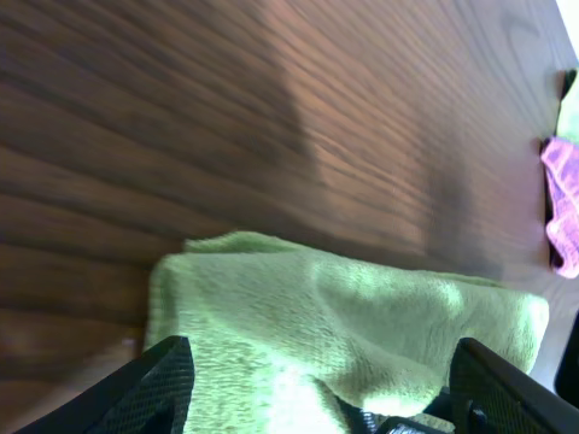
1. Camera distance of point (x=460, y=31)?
23.6 cm
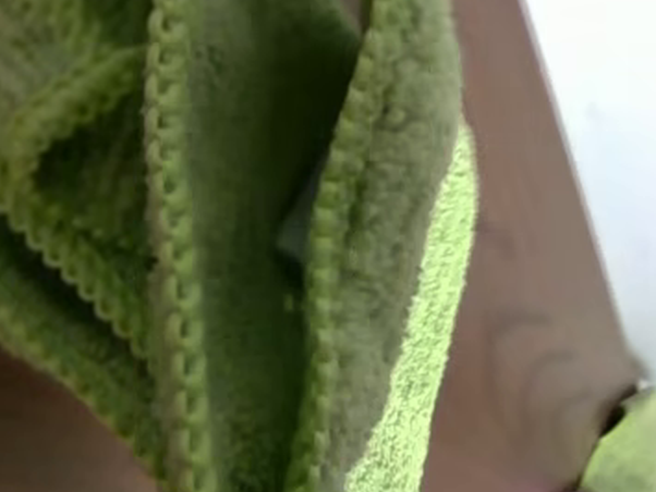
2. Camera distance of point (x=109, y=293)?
7.8 cm
